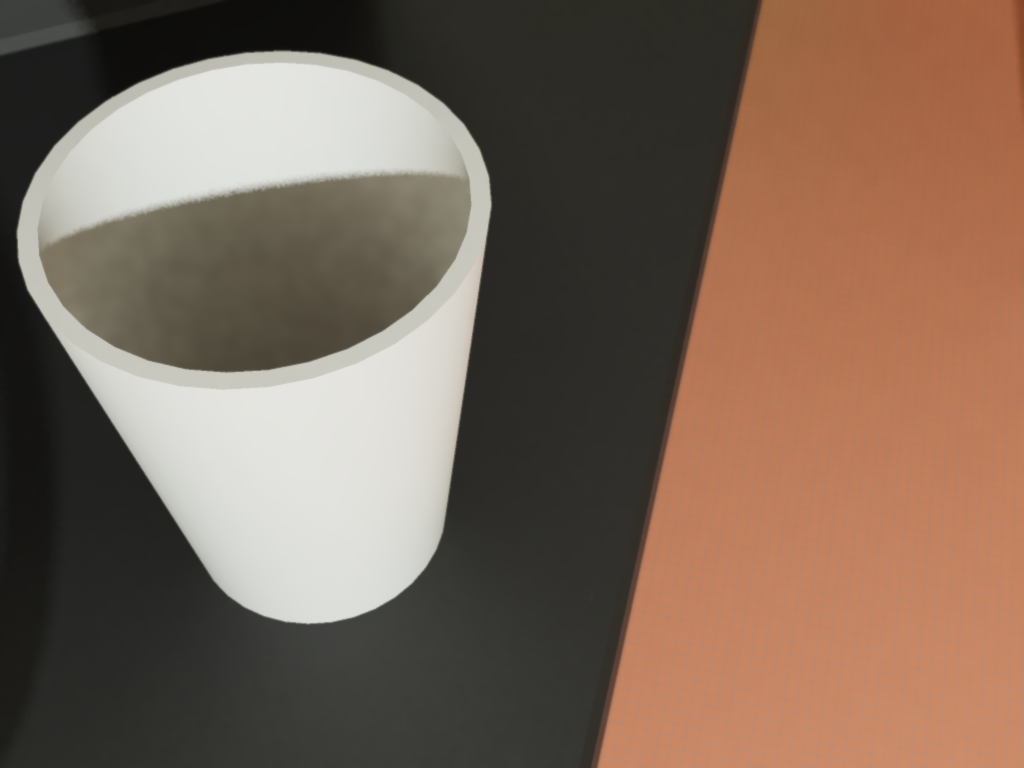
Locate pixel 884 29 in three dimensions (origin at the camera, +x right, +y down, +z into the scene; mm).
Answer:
(370, -352, 1416)

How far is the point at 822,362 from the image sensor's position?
115.8 cm

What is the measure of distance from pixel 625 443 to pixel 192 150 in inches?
4.27

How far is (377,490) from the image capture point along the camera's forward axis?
0.772ft

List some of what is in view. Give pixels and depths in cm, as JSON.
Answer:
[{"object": "cup", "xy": [270, 273], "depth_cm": 27.1}]

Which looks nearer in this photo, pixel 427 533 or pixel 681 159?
pixel 427 533

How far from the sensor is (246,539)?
241 mm

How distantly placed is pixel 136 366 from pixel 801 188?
3.735 feet

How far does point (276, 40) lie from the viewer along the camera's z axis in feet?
1.25

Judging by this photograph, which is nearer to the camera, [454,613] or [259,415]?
[259,415]

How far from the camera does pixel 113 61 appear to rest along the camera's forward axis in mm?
375

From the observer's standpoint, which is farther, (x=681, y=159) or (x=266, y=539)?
(x=681, y=159)

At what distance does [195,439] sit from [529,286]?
0.422ft

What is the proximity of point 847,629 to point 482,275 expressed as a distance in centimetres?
75.2

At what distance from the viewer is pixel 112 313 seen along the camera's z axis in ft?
0.80

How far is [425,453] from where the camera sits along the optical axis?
239 millimetres

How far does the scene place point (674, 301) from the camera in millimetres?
322

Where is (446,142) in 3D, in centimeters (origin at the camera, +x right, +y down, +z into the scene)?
(-1.1, -3.9, 23.0)
